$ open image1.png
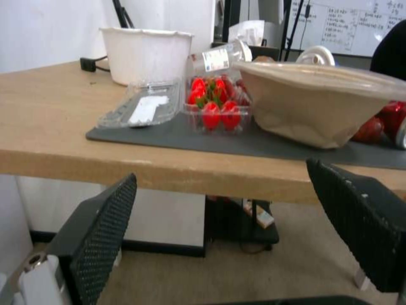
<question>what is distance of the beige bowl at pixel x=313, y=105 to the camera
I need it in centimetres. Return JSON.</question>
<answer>{"answer_cm": 21.6}</answer>
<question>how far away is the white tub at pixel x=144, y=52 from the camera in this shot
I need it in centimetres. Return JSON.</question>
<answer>{"answer_cm": 41.3}</answer>
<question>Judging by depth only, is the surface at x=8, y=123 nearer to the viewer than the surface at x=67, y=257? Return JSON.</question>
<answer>{"answer": false}</answer>
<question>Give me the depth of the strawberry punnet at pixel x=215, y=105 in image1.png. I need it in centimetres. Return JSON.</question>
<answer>{"answer_cm": 26.4}</answer>
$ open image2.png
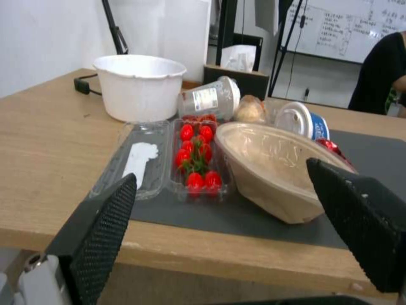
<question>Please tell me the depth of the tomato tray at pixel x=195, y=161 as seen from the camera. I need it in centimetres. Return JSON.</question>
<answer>{"answer_cm": 34.3}</answer>
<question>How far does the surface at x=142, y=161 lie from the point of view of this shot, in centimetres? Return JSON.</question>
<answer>{"answer_cm": 34.9}</answer>
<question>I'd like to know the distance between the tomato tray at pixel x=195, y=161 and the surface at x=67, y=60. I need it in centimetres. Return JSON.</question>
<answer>{"answer_cm": 74.3}</answer>
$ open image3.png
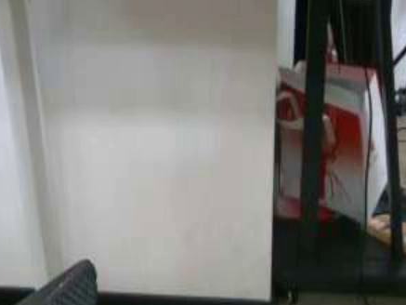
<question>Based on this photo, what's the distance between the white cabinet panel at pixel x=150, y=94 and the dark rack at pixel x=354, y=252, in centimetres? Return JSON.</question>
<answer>{"answer_cm": 53.4}</answer>
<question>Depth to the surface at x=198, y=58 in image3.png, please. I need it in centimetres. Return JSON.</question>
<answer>{"answer_cm": 82.8}</answer>
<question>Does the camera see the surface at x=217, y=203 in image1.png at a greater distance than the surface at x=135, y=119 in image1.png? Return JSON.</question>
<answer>{"answer": true}</answer>
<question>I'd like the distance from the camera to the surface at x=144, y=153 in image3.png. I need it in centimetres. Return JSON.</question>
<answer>{"answer_cm": 87.6}</answer>
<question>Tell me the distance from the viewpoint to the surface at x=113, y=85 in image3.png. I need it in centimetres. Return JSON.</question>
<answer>{"answer_cm": 85.8}</answer>
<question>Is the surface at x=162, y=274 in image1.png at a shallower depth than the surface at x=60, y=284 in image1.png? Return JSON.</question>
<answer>{"answer": false}</answer>
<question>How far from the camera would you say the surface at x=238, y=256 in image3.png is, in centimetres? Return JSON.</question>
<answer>{"answer_cm": 89.4}</answer>
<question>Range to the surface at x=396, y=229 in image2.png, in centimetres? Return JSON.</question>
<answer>{"answer_cm": 6.5}</answer>
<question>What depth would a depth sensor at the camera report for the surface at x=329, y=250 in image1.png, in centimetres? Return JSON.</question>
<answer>{"answer_cm": 118.9}</answer>
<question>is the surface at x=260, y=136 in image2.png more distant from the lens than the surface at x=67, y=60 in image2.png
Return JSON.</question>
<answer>{"answer": false}</answer>
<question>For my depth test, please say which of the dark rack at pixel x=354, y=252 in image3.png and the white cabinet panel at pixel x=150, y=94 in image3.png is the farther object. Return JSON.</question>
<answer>{"answer": "dark rack"}</answer>
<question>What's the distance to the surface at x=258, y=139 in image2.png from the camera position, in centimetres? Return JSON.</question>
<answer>{"answer_cm": 35.4}</answer>
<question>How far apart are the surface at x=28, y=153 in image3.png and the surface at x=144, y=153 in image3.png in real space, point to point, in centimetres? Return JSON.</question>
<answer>{"answer_cm": 20.1}</answer>
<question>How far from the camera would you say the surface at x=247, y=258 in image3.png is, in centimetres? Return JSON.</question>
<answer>{"answer_cm": 89.3}</answer>
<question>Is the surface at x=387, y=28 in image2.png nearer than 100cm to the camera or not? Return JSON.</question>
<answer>{"answer": false}</answer>
